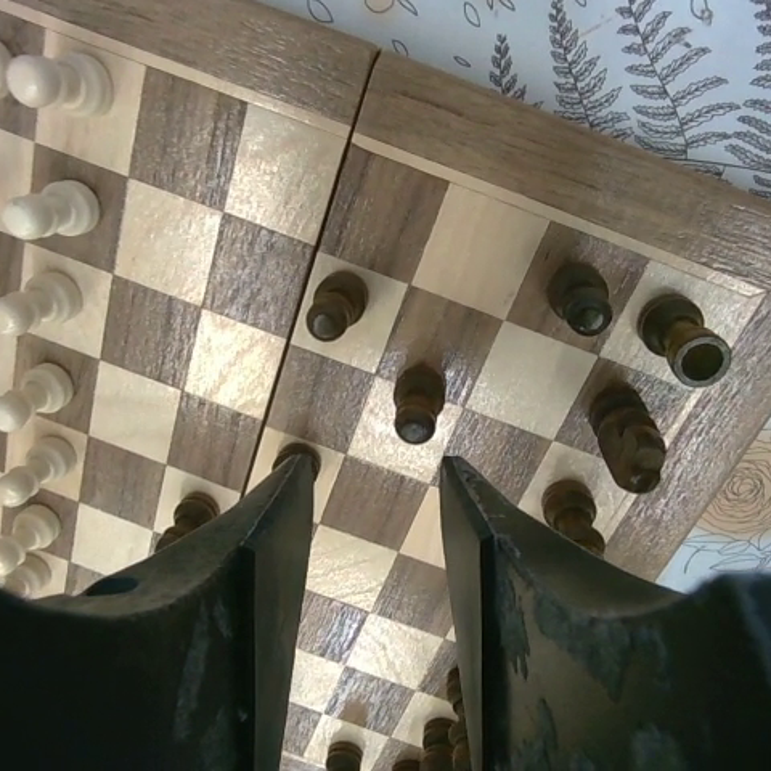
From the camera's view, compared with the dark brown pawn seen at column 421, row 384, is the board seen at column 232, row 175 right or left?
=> Left.
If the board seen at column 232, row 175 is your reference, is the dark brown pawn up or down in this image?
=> Down.
